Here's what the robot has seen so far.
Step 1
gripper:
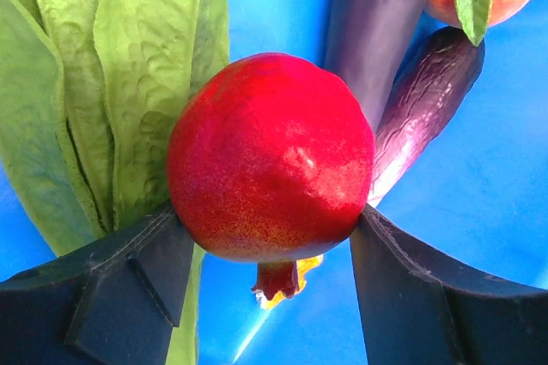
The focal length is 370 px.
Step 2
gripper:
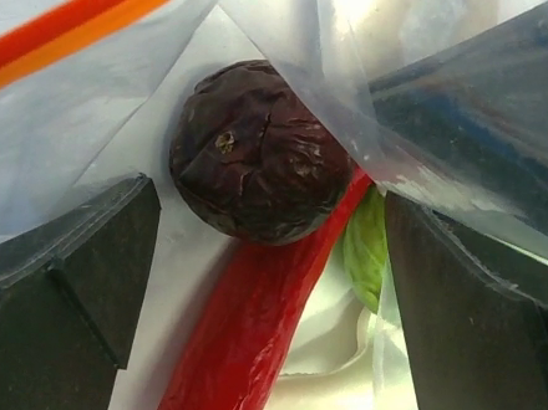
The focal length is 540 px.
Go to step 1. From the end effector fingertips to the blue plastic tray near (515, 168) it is 0.146 metres.
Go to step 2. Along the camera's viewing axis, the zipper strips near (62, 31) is 0.132 metres out.
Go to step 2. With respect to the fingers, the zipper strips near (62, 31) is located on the left.
